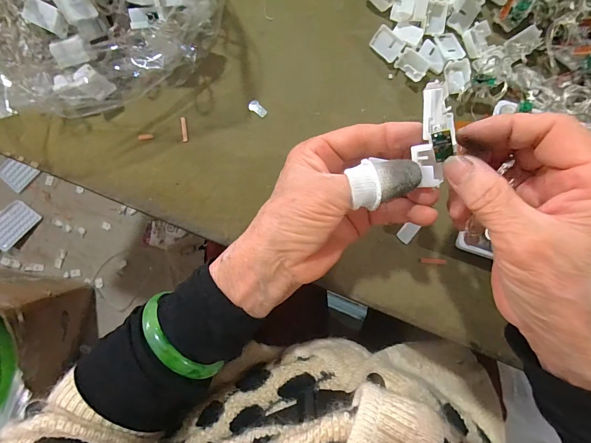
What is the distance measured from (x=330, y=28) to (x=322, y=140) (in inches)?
5.63

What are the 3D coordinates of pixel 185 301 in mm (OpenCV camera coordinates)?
(-74, 54, 225)

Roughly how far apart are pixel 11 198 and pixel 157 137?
943 mm

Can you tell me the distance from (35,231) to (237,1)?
37.48 inches

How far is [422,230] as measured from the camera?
28.3 centimetres

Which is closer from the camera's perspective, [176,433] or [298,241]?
[298,241]

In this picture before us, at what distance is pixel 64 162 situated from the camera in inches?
11.21

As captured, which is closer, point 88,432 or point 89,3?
point 88,432

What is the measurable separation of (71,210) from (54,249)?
117mm

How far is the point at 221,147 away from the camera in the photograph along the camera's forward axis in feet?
0.932

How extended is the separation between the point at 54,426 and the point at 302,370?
0.174 metres

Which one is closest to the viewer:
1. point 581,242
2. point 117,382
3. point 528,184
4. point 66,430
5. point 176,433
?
point 581,242

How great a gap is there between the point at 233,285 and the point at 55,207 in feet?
3.261

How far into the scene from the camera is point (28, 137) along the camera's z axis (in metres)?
0.285

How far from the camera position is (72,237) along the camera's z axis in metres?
0.944

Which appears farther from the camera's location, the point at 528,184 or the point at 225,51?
the point at 225,51

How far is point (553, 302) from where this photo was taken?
0.154 metres

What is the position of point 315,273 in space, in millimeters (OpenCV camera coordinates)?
(13, 34, 219)

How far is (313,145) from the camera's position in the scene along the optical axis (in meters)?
0.219

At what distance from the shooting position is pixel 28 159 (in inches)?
11.20

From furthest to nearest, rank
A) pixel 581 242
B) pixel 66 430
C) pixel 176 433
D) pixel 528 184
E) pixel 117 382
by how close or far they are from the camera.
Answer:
pixel 176 433 > pixel 117 382 > pixel 66 430 > pixel 528 184 > pixel 581 242

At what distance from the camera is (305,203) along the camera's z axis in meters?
0.194

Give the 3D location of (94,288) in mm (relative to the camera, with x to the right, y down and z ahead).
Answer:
(-552, 185, 918)
